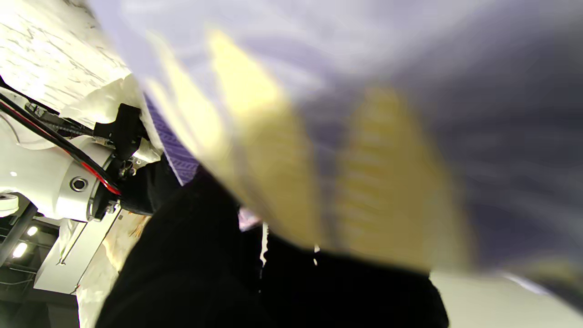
Operator: Is the spot at pixel x=64, y=193 in excess of 50 cm from the lens?
Robot: No.
Operator: Of the two, the spot at pixel x=59, y=160 and the spot at pixel x=527, y=295, which one is farther back?
Robot: The spot at pixel x=527, y=295.
Operator: Tell me which of the spot at pixel x=127, y=132 and the spot at pixel x=48, y=165 sits nearer to the lens.
Robot: The spot at pixel x=48, y=165.
